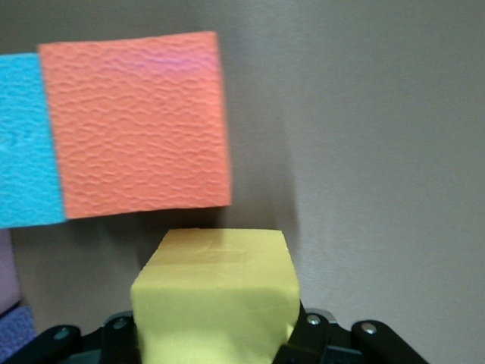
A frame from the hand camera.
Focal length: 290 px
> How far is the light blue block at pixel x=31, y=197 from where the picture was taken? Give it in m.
0.10 m
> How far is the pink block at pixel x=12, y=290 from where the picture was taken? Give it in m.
0.17 m
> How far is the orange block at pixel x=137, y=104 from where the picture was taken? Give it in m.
0.10 m
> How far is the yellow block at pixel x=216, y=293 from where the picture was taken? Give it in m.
0.11 m
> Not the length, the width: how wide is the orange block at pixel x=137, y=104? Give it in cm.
6 cm
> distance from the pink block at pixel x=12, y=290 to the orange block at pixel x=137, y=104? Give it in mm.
145 mm
